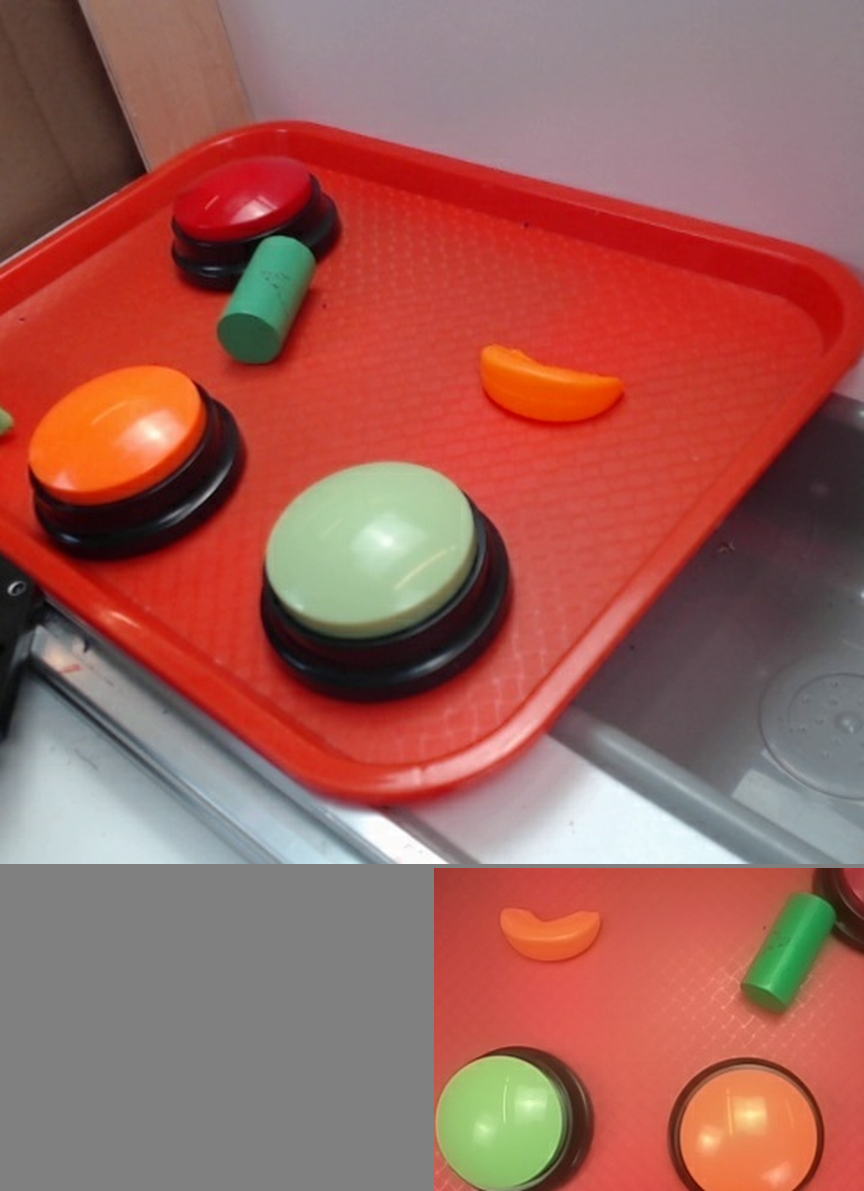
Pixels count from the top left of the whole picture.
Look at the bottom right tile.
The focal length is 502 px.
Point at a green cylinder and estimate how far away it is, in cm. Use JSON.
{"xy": [787, 951], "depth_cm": 27.4}
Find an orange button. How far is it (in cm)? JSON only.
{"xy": [749, 1131], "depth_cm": 26.1}
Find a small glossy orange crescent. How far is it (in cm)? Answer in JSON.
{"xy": [551, 932], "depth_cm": 29.2}
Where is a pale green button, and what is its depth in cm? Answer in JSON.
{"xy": [502, 1125], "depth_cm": 25.9}
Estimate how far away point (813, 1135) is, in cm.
26.3
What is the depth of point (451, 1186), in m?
0.291
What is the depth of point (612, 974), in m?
0.301
